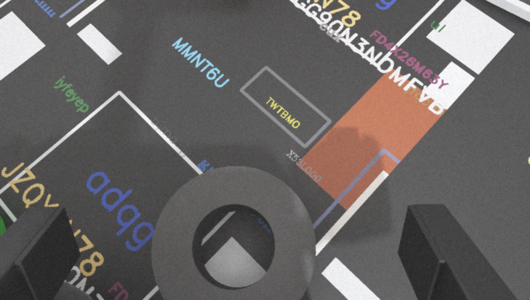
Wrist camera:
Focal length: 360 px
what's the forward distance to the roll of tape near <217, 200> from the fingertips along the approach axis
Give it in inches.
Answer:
Roughly 1.2 in ahead of the tips.
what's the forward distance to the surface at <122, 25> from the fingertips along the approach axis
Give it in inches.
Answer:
Roughly 4.5 in ahead of the tips.
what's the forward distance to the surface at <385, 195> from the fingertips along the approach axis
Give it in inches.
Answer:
Roughly 1.9 in ahead of the tips.
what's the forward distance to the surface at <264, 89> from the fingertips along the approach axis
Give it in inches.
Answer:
Roughly 3.4 in ahead of the tips.
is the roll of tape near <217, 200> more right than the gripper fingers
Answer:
No.
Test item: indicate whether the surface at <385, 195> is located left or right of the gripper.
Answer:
I'm going with right.
